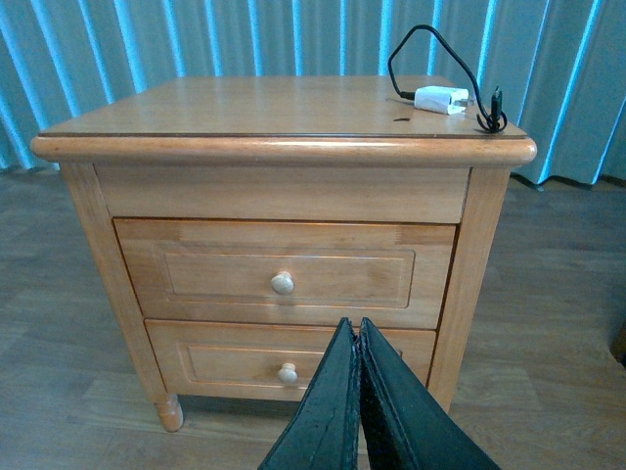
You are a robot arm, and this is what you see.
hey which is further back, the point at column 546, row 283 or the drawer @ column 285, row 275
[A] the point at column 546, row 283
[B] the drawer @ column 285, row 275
A
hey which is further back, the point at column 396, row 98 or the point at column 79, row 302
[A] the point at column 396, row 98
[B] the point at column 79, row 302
B
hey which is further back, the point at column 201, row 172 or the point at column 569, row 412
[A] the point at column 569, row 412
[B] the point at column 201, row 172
A
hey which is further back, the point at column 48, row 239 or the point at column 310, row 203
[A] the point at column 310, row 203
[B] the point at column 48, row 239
B
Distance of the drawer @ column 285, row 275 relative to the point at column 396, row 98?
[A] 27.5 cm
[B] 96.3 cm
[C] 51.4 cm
A
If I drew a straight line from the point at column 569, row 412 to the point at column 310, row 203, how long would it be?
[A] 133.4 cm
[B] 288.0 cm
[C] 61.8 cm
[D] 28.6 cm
C
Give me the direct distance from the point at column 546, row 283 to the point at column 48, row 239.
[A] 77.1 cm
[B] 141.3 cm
B
